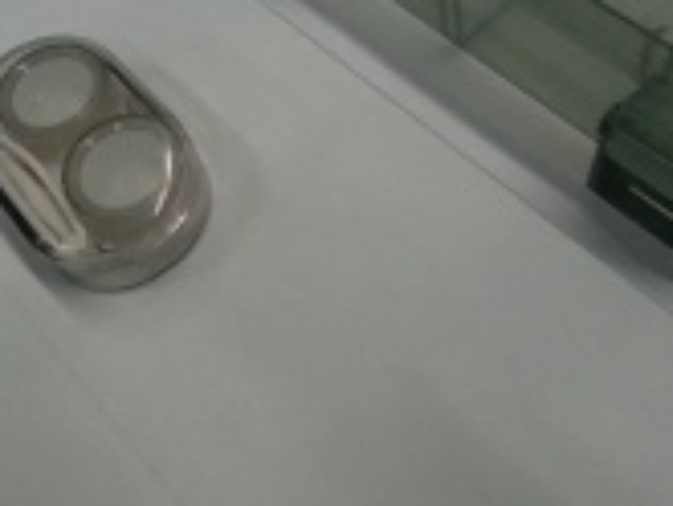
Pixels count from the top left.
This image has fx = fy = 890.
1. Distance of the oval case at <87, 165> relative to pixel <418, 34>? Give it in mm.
around 81 mm
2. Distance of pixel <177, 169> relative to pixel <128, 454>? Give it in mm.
around 59 mm
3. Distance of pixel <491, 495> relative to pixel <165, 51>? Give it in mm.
around 130 mm
